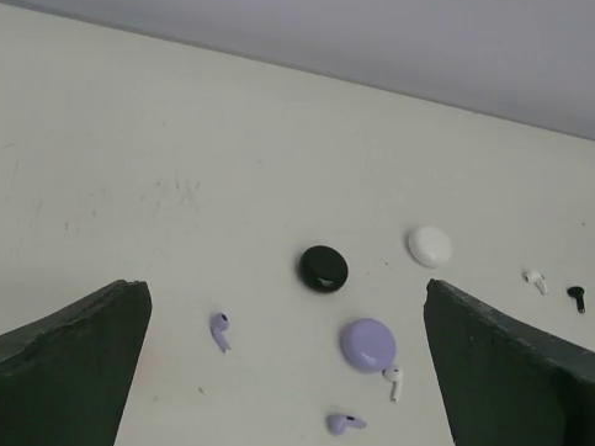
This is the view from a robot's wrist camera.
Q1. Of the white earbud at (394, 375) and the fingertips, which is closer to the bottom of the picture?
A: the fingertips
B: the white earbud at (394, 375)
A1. B: the white earbud at (394, 375)

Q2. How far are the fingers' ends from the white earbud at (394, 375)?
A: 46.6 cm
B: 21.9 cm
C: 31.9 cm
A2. C: 31.9 cm

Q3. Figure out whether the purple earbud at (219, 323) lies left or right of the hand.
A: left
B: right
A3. A: left

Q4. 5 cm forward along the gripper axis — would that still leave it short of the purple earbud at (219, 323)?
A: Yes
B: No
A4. A: Yes

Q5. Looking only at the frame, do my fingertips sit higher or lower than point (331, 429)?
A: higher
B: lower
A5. A: higher

